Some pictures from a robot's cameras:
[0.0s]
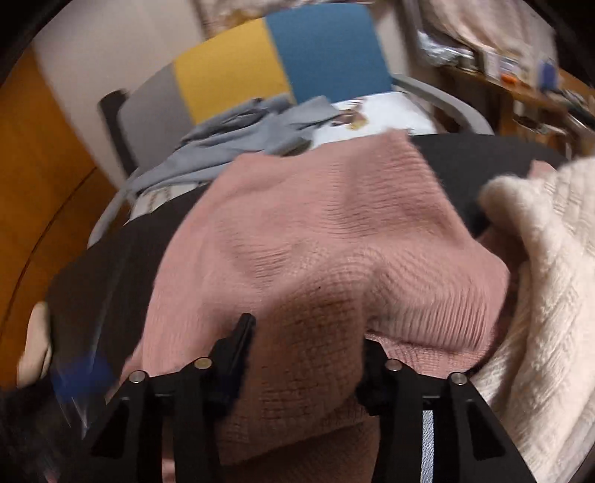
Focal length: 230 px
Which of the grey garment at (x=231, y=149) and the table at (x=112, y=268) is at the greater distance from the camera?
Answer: The grey garment is further.
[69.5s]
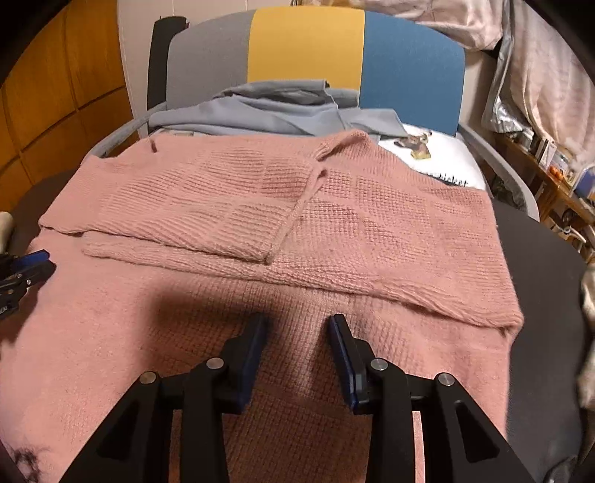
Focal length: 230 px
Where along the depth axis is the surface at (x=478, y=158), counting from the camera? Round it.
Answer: The camera is 49cm from the surface at (x=478, y=158).
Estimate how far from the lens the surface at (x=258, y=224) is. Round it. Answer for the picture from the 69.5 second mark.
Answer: Roughly 13cm.
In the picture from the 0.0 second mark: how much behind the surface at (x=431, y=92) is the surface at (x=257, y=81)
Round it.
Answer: by 19cm
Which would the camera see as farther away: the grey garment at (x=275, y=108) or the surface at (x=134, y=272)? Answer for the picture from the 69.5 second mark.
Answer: The grey garment at (x=275, y=108), it's more distant.
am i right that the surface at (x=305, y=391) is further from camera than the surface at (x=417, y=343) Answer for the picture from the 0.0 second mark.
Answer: No.
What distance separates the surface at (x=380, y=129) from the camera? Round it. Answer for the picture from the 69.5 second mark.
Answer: Close to 47cm.
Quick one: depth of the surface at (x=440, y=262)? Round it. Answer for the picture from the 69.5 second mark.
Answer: 14cm.
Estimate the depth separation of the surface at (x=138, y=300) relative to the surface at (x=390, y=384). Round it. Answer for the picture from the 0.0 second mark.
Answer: Around 19cm, I think.
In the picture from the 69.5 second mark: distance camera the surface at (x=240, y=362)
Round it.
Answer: I'd say 8cm.
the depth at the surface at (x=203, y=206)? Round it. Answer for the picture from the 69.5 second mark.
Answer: Approximately 14cm.
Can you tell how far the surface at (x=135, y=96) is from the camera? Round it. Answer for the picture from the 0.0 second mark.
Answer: 60cm.
